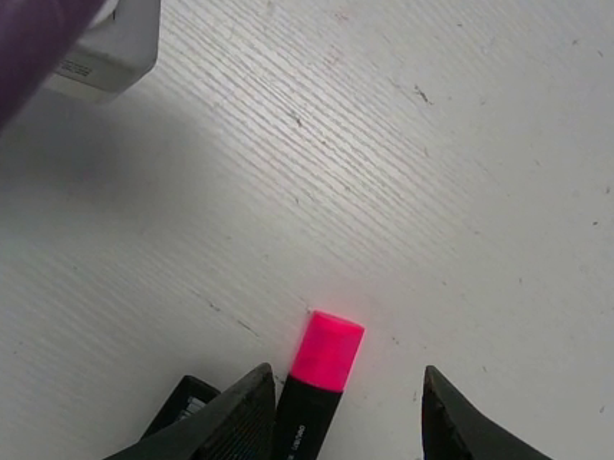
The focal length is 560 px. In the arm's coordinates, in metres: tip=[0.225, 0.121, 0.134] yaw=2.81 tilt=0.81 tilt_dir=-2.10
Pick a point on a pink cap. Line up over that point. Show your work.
Pink cap: at (327, 353)
Spot straight below the gripper: (306, 326)
Offset right in the picture ≈ 0.009 m
Offset up in the picture ≈ -0.012 m
Picture right, in the arm's axes = (cos(yaw), sin(yaw)) = (cos(2.81), sin(2.81)) = (-0.946, 0.326)
Picture up, in the arm's axes = (-sin(yaw), cos(yaw)) = (-0.326, -0.946)
Move = offset right × picture right + offset up × picture up = 0.009 × (-0.946, 0.326) + (-0.012) × (-0.326, -0.946) = (-0.005, 0.014) m
Goal = tip + move = (0.225, 0.121) + (-0.005, 0.014) = (0.220, 0.135) m
Length of the move = √((-0.005)² + 0.014²) = 0.015 m
Lined up before moving (within 0.02 m)? 0.015 < 0.02, so yes
